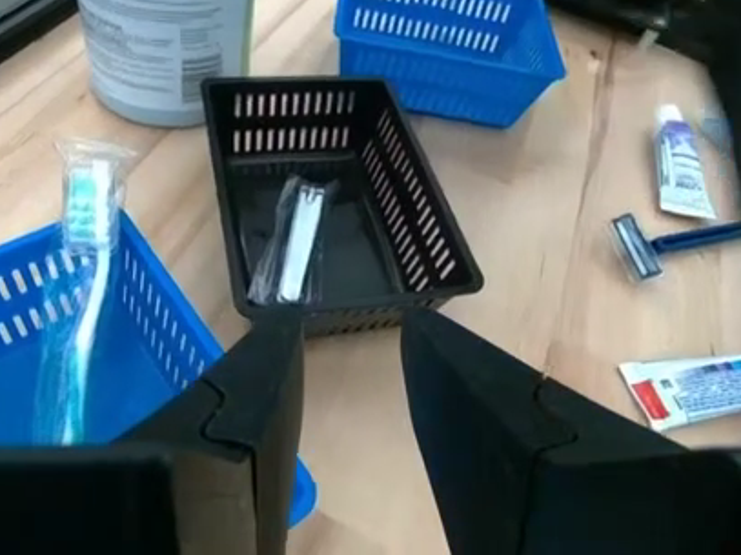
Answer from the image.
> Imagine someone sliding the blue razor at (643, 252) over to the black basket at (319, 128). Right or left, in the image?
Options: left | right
left
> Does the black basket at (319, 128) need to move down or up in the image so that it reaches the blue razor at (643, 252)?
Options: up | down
down
